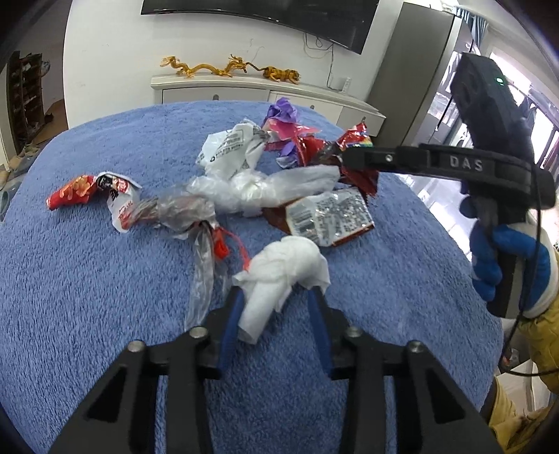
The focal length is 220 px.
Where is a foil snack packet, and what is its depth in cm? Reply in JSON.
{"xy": [328, 217], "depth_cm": 15.9}
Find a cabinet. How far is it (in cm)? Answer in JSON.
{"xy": [244, 93], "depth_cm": 95.2}
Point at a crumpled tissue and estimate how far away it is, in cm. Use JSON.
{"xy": [283, 275], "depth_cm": 12.0}
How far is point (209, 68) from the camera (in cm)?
87.6
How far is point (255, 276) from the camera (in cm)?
11.9
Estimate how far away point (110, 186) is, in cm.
13.2
